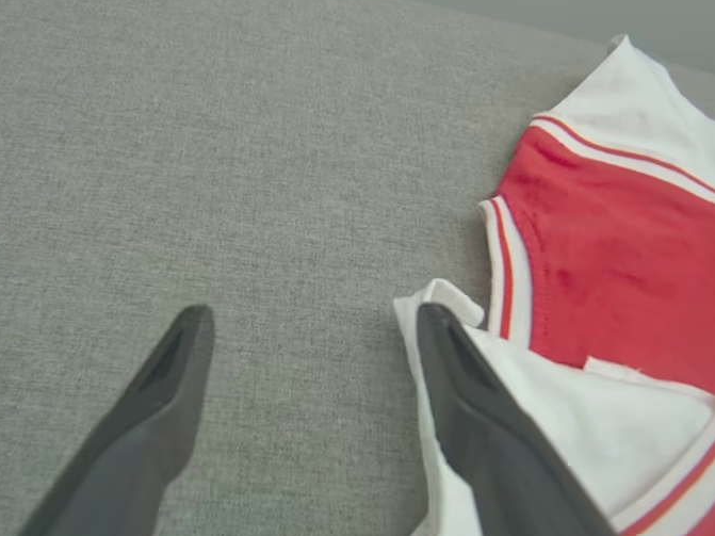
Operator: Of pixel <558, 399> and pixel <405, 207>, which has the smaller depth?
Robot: Pixel <558, 399>.
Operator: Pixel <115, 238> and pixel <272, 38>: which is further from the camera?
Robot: Pixel <272, 38>.
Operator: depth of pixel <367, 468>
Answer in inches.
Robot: 6.5 inches.
